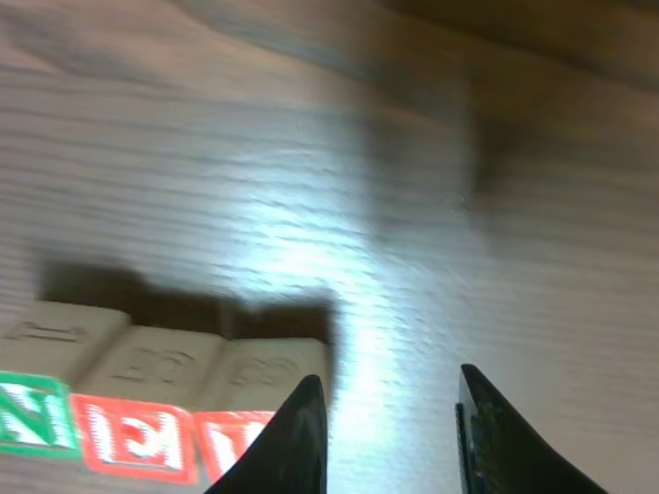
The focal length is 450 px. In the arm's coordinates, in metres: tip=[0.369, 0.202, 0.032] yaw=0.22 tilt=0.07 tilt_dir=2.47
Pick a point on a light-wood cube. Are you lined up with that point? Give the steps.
Light-wood cube: pixel (155, 368)
Where the gripper would land: (384, 311)
Offset right in the picture ≈ -0.063 m
Offset up in the picture ≈ -0.011 m
Picture right, in the arm's axes = (cos(yaw), sin(yaw)) = (cos(0.22), sin(0.22)) = (0.976, 0.218)
Picture up, in the arm's axes = (-sin(yaw), cos(yaw)) = (-0.218, 0.976)
Move = offset right * picture right + offset up * picture up = -0.063 * (0.976, 0.218) + (-0.011) * (-0.218, 0.976) = (-0.059, -0.024) m
Goal = tip + move = (0.369, 0.202) + (-0.059, -0.024) = (0.310, 0.178) m
Distance to move = sqrt((-0.059)^2 + (-0.024)^2) = 0.064 m
Lined up (within 0.02 m)? 0.064 >= 0.02, so no
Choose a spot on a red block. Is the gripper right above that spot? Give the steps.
Red block: pixel (137, 445)
Where the gripper would land: (384, 311)
Offset right in the picture ≈ -0.065 m
Offset up in the picture ≈ -0.026 m
Picture right, in the arm's axes = (cos(yaw), sin(yaw)) = (cos(0.22), sin(0.22)) = (0.976, 0.218)
Picture up, in the arm's axes = (-sin(yaw), cos(yaw)) = (-0.218, 0.976)
Move = offset right * picture right + offset up * picture up = -0.065 * (0.976, 0.218) + (-0.026) * (-0.218, 0.976) = (-0.058, -0.040) m
Goal = tip + move = (0.369, 0.202) + (-0.058, -0.040) = (0.311, 0.162) m
Distance to move = sqrt((-0.058)^2 + (-0.040)^2) = 0.070 m
Lined up (within 0.02 m)? 0.070 >= 0.02, so no
